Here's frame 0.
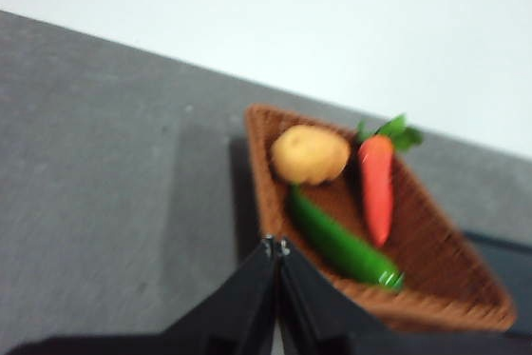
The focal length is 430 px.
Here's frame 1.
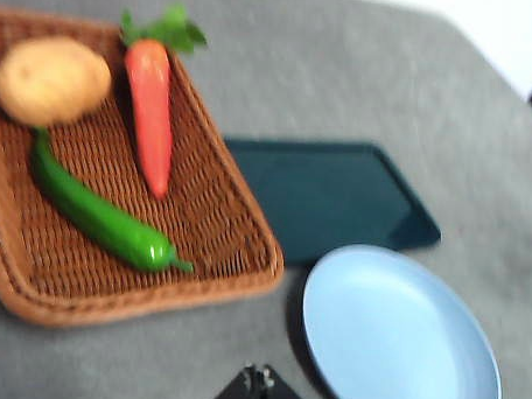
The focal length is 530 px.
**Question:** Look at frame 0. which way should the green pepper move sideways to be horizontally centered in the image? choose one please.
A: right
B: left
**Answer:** B

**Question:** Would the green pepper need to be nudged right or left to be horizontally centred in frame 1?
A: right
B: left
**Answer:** A

